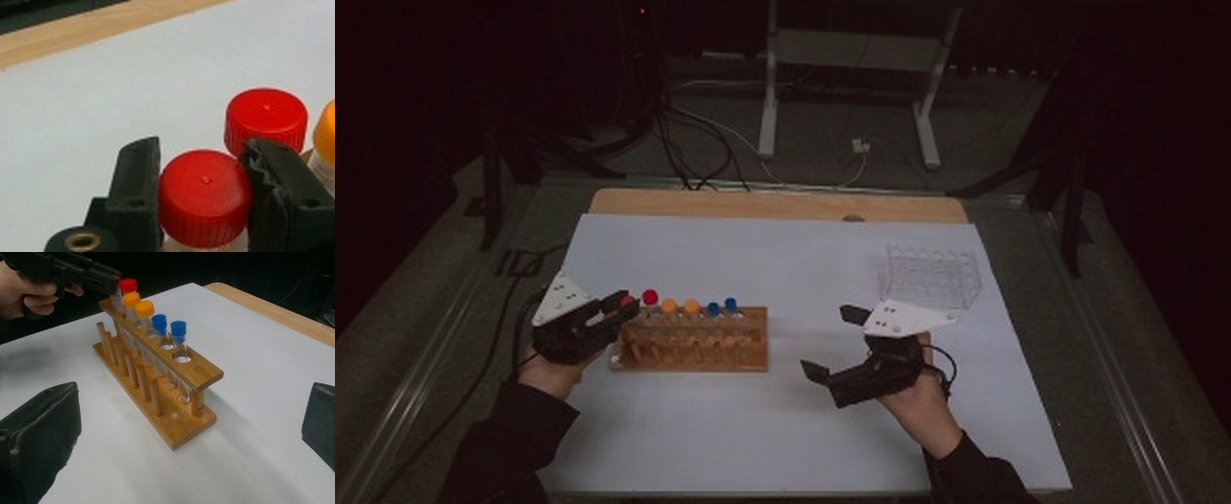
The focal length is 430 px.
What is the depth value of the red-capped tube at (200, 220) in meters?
0.088 meters
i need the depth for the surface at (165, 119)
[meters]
0.320 meters
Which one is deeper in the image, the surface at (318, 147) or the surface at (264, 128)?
The surface at (318, 147)
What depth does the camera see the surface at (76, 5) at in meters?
1.876 meters
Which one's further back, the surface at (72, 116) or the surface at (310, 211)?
The surface at (72, 116)
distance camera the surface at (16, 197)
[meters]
0.259 meters
